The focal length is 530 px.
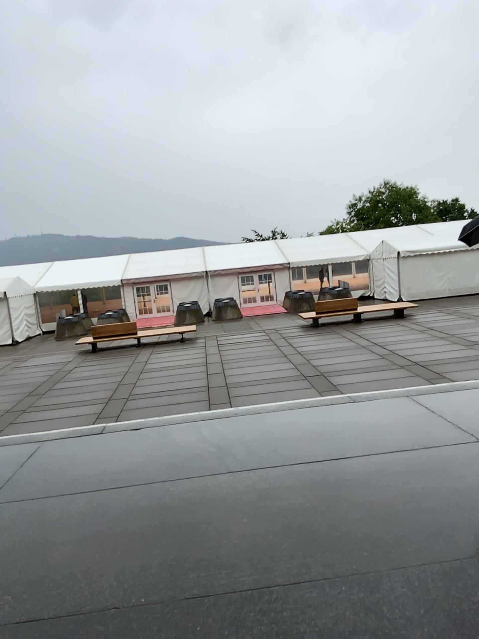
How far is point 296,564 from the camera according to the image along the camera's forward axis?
8.22 feet

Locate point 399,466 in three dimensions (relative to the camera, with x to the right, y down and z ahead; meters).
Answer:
(1.05, 0.98, 3.50)

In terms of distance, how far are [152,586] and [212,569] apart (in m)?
0.29

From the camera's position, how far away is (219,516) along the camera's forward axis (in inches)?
121

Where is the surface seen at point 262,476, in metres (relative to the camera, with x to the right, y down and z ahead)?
(0.14, 1.07, 3.56)

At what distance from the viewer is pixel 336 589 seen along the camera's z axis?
2281 mm

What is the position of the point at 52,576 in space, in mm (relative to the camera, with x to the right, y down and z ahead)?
(-921, 1268, 2600)

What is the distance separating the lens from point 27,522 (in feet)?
10.6

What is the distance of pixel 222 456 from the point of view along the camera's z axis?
399 cm

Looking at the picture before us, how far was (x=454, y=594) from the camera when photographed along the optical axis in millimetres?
2182

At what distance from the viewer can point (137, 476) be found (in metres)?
3.77

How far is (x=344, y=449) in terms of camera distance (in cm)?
390

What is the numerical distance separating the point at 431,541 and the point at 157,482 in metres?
1.85

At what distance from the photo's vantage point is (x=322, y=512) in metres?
3.00
